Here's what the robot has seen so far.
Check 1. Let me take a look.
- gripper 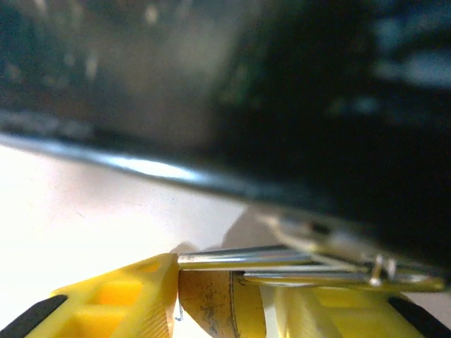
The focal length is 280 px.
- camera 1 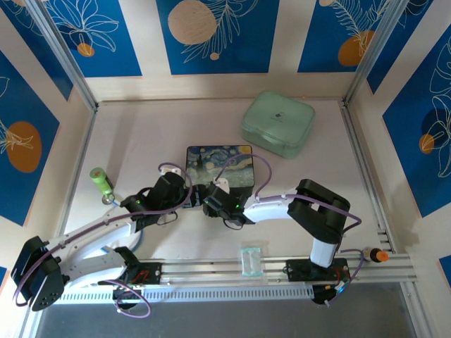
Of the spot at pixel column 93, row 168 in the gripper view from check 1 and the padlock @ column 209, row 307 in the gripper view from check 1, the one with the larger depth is the spot at pixel column 93, row 168 in the gripper view from check 1.
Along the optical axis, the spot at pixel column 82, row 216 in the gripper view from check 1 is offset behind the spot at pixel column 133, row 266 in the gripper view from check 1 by 45mm.
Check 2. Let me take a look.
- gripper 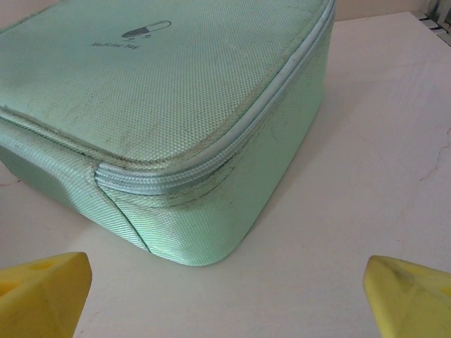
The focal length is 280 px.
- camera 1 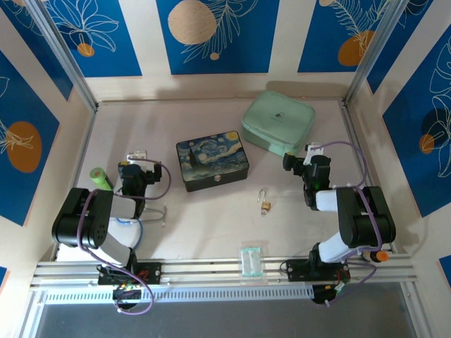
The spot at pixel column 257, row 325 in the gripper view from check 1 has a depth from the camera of 88mm.
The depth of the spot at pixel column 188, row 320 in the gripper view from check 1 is 102mm.
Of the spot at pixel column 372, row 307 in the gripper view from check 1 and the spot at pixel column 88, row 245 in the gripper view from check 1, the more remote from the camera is the spot at pixel column 88, row 245 in the gripper view from check 1.
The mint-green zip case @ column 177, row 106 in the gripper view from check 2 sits 132mm from the camera.
